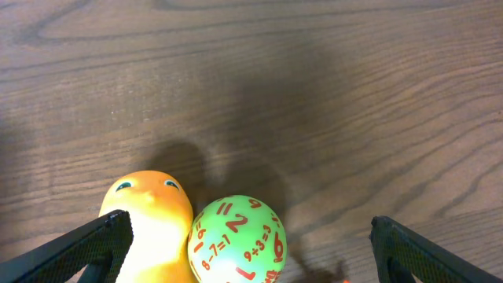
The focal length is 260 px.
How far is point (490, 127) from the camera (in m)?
0.228
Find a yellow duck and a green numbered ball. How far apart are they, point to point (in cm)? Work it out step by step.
Yellow duck: at (147, 193), depth: about 15.6 cm
Green numbered ball: at (236, 236), depth: about 14.7 cm
Gap in the image plane: about 6.0 cm
Depth gap = 15.6 - 14.7 = 0.9 cm
Distance = sqrt(gap in the image plane^2 + depth gap^2) = sqrt(6.0^2 + 0.9^2) = 6.1 cm
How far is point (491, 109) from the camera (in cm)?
23.2
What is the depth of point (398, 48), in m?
0.248
